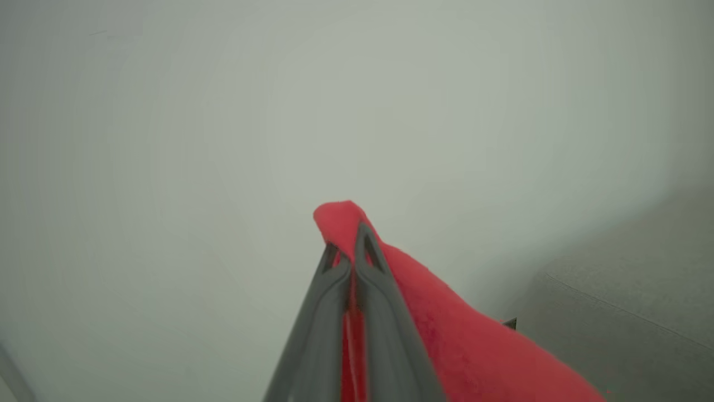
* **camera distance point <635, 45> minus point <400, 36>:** 0.134 m.
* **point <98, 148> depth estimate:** 0.451 m.
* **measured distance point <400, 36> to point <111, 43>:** 0.503 m.
